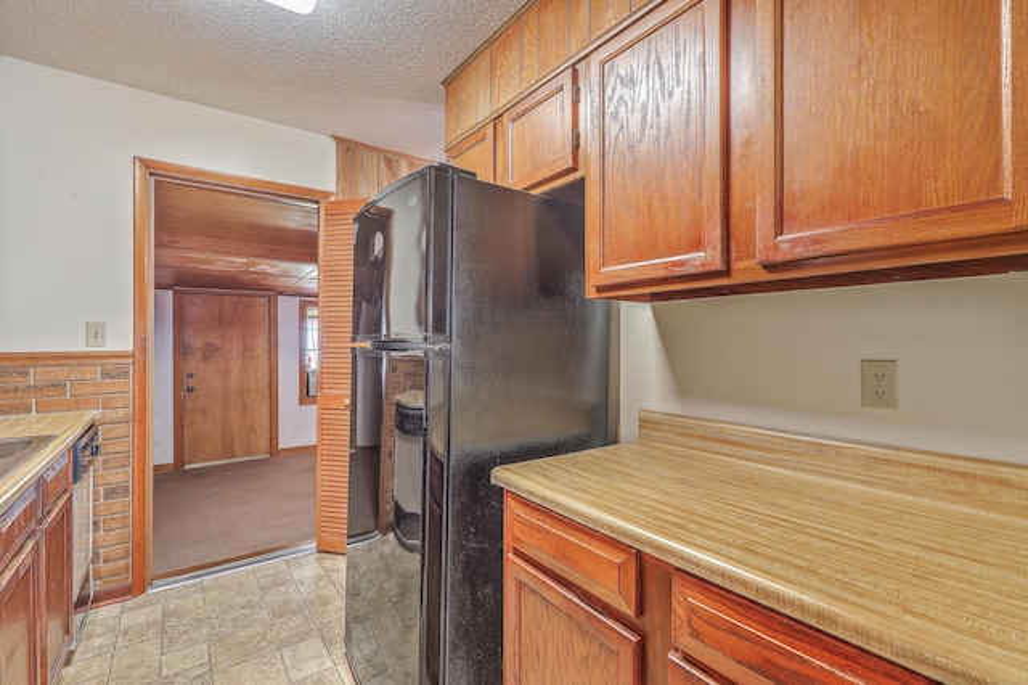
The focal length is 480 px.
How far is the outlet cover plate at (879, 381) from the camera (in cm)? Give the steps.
Opposite edges: (879, 359), (879, 408)
Real span ≈ 11.6 cm
Apparent span = 408 - 359 = 49 px
Depth = focal length * real span / apparent span = 480 * 11.6 / 49 = 113.6 cm
